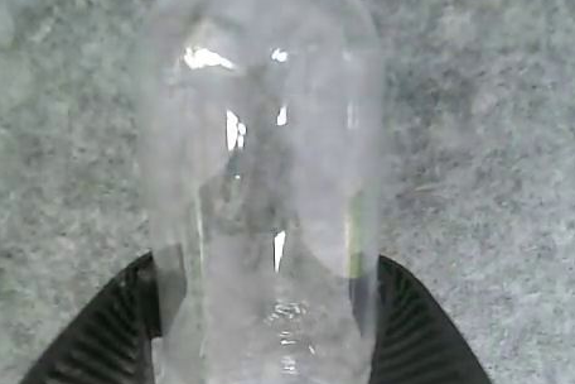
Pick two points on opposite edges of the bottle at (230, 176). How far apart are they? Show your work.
Actual span ≈ 5.4 cm
Edge pixels: (141, 176), (378, 176)
Apparent span = 378 - 141 = 237 px
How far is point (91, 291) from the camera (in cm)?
13.4
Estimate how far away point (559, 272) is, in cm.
15.2
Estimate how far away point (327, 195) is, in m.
0.129
